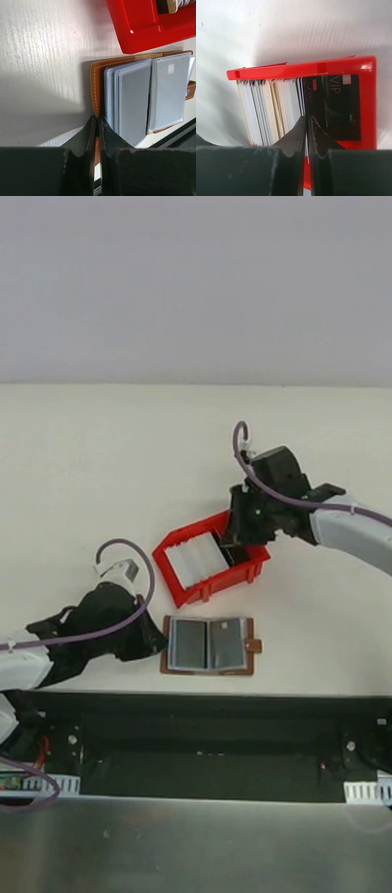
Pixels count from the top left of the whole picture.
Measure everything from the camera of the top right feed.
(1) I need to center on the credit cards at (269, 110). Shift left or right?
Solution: left
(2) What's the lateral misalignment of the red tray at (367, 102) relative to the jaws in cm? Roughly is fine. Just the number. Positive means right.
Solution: +4
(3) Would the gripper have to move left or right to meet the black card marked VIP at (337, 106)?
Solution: right
